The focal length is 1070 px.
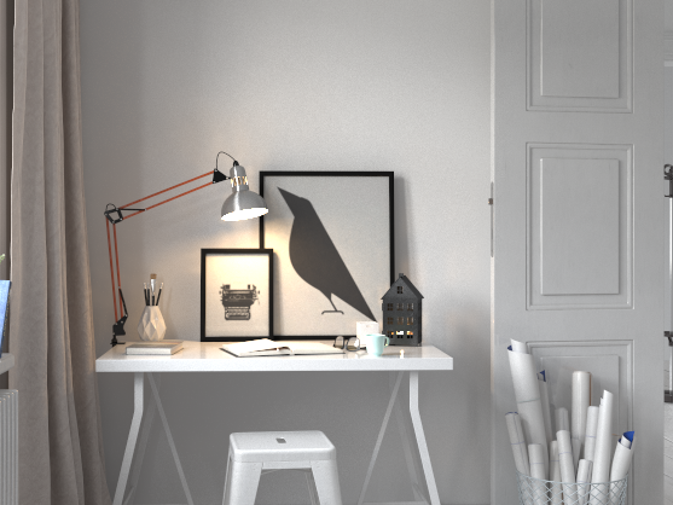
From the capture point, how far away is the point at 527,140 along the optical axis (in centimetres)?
387

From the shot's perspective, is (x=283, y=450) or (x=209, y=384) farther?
(x=209, y=384)

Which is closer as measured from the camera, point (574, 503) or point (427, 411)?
point (574, 503)

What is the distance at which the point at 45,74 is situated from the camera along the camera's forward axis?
3.21 meters

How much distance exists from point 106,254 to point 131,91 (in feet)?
1.98

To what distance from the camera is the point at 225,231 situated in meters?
3.93

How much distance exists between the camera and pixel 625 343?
3968 millimetres

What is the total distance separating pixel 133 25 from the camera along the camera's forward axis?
12.8 ft

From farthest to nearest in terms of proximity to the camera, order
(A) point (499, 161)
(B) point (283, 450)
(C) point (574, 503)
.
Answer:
(A) point (499, 161)
(C) point (574, 503)
(B) point (283, 450)

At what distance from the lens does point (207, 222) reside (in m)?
3.93

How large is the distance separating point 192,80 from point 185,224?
53 cm

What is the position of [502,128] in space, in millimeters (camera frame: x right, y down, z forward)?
(592, -443, 3846)

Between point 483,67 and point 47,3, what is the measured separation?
5.32ft

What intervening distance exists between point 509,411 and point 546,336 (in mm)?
302

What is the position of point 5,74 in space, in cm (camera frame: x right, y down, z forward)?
(-98, -53, 315)

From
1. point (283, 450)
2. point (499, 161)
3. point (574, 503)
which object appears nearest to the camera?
point (283, 450)

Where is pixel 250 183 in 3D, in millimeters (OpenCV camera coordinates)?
(-316, -256, 3936)

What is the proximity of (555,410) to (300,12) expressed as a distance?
5.62ft

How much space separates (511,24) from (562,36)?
0.20 meters

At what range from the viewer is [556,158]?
12.8 feet

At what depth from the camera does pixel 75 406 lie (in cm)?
362

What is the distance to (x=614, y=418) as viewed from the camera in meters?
3.96
